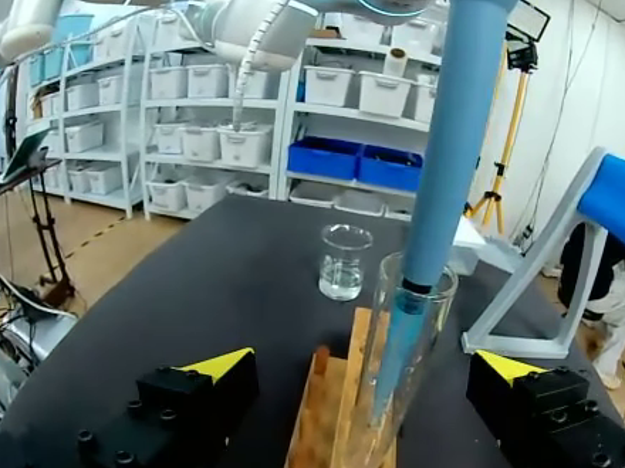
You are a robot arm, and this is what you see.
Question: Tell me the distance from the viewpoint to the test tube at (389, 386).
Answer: 0.083 metres

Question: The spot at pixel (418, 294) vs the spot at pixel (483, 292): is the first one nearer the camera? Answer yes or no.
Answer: yes

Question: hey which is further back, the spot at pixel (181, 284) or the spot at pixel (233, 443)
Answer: the spot at pixel (181, 284)

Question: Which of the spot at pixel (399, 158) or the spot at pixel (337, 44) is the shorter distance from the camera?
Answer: the spot at pixel (337, 44)

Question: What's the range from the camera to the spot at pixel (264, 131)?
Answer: 1.777 metres

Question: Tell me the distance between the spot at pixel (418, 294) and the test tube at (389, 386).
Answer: 0.037 metres

